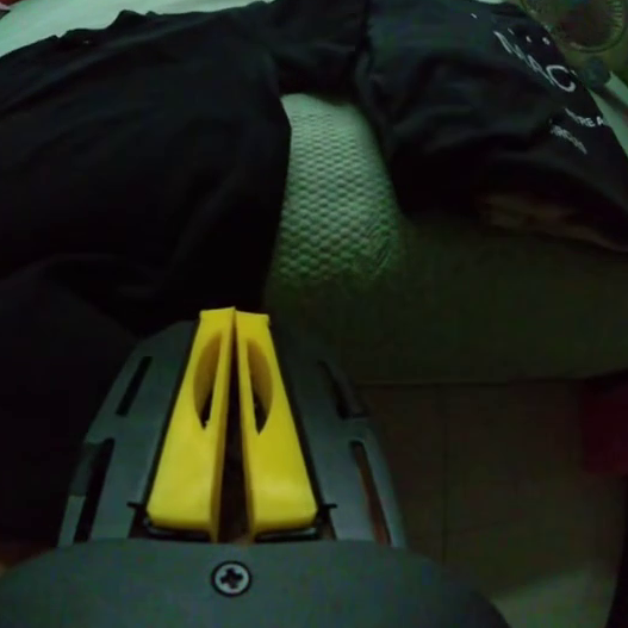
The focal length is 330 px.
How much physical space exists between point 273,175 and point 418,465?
2.169 ft

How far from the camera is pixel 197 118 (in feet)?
0.78

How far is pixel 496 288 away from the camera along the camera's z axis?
0.24 meters

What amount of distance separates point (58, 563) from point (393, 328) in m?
0.23

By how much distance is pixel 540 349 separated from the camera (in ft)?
0.87

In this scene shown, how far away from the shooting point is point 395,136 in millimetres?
203

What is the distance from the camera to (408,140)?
0.19 metres

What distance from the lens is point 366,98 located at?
0.783 feet

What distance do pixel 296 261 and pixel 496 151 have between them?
14.9cm

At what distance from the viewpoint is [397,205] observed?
8.94 inches

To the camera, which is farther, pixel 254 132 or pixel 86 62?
pixel 86 62

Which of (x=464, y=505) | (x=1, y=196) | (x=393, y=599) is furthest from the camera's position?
(x=464, y=505)

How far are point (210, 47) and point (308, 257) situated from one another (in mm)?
286

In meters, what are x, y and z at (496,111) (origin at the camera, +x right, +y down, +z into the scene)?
(0.137, -0.142, 0.201)

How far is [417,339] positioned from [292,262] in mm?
112

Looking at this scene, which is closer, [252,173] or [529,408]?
[252,173]

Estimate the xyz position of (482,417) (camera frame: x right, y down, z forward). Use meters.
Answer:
(0.402, 0.233, 0.721)

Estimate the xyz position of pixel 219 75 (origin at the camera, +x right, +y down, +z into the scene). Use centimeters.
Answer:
(-8.0, -23.2, 26.6)

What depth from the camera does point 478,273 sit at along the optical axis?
0.763 ft

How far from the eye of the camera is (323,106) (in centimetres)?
26.8

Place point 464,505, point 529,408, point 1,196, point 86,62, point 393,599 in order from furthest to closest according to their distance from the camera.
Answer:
point 529,408
point 464,505
point 86,62
point 1,196
point 393,599

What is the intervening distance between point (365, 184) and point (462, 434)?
665 mm

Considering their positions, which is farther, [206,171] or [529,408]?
[529,408]
